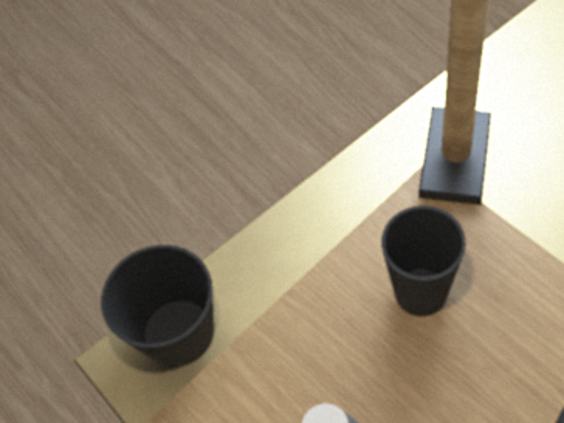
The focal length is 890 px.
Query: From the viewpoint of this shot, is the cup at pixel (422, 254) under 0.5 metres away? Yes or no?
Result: No
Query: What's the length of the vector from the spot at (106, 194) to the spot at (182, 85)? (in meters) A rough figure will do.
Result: The vector from the spot at (106, 194) to the spot at (182, 85) has a length of 0.3 metres.
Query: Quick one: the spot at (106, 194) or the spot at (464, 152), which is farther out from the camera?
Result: As for the spot at (464, 152) and the spot at (106, 194), the farther away is the spot at (106, 194).
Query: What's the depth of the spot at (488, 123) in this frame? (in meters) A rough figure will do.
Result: The estimated depth of the spot at (488, 123) from the camera is 0.8 metres.
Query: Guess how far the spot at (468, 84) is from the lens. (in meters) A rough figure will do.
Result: Relative to the camera, the spot at (468, 84) sits at a depth of 0.7 metres.
